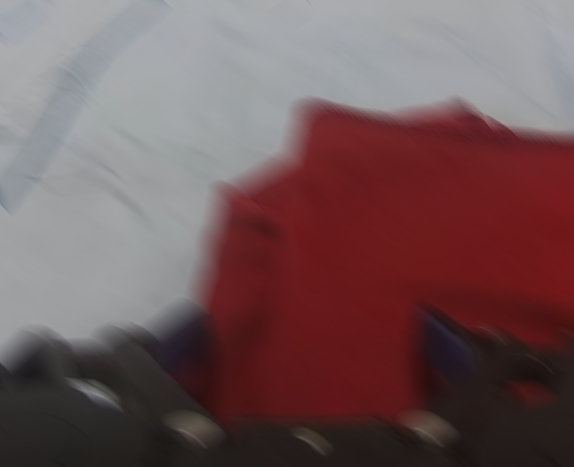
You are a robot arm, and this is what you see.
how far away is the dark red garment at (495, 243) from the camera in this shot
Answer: 7.6 inches
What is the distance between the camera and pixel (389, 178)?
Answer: 8.8 inches
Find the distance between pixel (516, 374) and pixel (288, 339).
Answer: 4.2 inches
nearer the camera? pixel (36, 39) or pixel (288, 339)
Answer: pixel (288, 339)
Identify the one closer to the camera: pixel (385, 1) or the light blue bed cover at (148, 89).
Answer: the light blue bed cover at (148, 89)
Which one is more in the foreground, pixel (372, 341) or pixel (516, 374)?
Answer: pixel (516, 374)
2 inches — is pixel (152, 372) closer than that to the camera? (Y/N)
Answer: N
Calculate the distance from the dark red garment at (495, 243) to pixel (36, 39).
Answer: 22.0 inches
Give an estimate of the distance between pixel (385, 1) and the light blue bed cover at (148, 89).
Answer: 10.5 inches
